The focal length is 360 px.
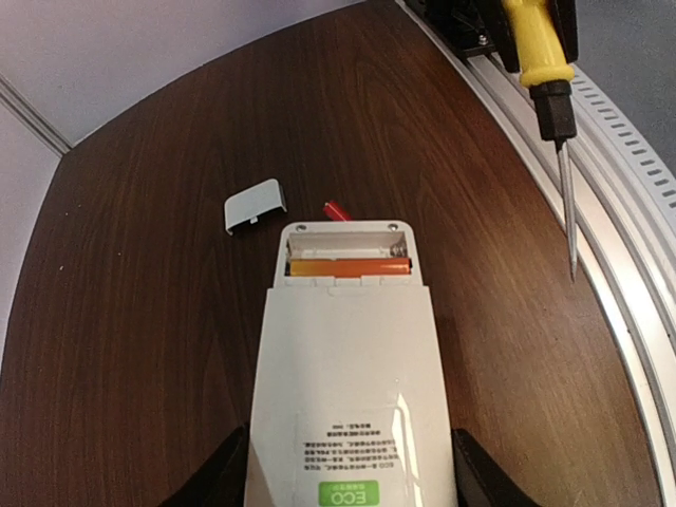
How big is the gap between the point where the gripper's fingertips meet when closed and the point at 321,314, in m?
0.042

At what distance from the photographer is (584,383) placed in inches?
6.85

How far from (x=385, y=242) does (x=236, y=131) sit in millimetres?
304

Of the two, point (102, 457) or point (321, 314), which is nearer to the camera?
point (321, 314)

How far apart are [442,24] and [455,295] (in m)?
0.341

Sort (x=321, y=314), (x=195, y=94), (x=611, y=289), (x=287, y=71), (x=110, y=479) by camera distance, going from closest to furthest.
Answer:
(x=321, y=314), (x=611, y=289), (x=110, y=479), (x=287, y=71), (x=195, y=94)

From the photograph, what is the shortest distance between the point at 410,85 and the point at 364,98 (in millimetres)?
49

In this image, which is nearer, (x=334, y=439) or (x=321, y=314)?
(x=334, y=439)

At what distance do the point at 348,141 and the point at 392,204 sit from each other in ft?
0.286

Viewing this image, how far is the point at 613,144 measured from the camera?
0.234 m

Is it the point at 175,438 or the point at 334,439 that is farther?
the point at 175,438

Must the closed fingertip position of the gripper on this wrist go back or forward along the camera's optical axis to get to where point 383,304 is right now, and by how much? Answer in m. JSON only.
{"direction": "forward", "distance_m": 0.017}

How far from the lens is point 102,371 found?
275mm

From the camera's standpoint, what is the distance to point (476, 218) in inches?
9.56

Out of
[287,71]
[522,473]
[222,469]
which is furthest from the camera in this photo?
[287,71]

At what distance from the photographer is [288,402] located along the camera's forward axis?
90mm

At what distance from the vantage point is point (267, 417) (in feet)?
0.288

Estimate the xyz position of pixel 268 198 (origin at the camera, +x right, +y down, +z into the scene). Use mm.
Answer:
(-66, -56, 292)

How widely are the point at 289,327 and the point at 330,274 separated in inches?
1.06

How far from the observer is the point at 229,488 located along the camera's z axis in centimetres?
6.8

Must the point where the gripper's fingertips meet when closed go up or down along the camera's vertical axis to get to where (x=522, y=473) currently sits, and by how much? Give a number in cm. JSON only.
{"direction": "down", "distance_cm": 6.7}

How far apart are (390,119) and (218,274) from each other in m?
0.207

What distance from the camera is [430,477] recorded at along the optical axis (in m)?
0.077

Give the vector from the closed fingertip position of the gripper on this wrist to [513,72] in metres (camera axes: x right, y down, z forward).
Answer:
(0.053, -0.116, 0.003)

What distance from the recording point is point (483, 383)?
194mm

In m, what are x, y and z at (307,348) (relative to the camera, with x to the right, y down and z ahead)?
(-0.011, 0.024, 0.101)

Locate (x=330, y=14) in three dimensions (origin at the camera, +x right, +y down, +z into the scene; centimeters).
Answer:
(-2.7, -39.1, 46.4)
